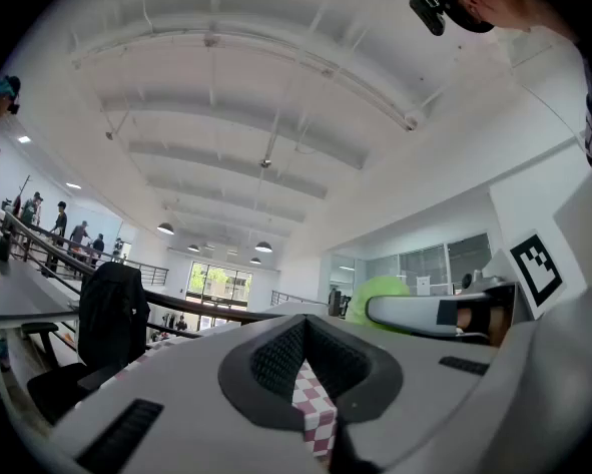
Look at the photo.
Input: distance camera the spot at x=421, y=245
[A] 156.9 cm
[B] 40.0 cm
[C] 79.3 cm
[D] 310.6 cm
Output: D
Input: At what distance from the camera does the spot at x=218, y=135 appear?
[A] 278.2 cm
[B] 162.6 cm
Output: A
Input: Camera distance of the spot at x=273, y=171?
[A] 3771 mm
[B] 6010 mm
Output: A
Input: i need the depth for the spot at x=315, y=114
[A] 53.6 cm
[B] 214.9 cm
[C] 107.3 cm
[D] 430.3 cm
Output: B
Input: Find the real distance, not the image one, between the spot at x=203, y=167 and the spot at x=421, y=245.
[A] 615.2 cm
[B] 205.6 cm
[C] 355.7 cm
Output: A
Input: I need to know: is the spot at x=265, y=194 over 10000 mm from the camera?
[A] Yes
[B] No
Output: B
